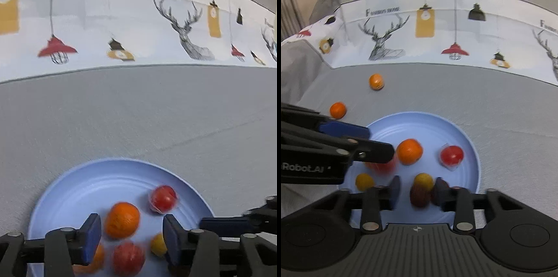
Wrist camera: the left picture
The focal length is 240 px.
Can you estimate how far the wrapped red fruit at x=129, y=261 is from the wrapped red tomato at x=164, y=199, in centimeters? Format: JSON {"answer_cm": 8.2}
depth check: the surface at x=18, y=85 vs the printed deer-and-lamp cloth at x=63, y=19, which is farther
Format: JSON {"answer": "printed deer-and-lamp cloth at x=63, y=19"}
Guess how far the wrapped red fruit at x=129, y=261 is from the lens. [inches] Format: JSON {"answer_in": 7.6}
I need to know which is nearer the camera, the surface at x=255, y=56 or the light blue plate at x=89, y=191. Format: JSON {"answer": "light blue plate at x=89, y=191"}
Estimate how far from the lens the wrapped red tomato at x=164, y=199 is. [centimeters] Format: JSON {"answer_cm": 25.3}
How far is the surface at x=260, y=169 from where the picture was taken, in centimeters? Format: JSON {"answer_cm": 37.8}
